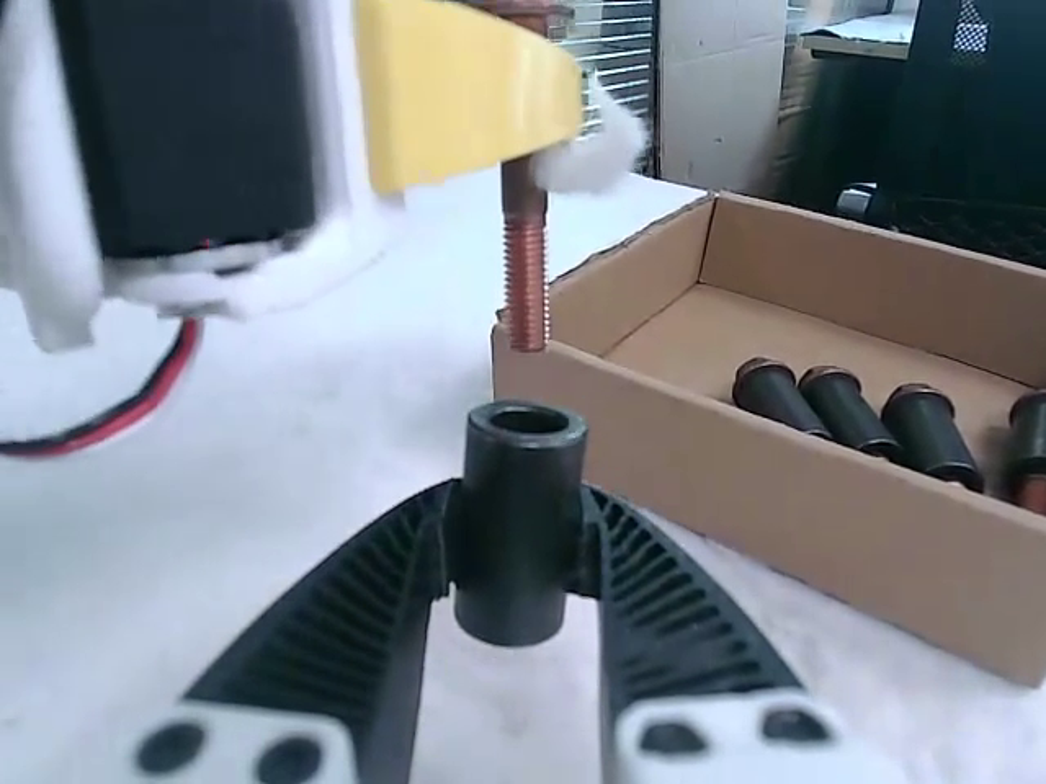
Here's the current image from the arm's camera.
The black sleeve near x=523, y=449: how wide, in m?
0.021 m
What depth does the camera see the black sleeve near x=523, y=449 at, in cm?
11.3 cm
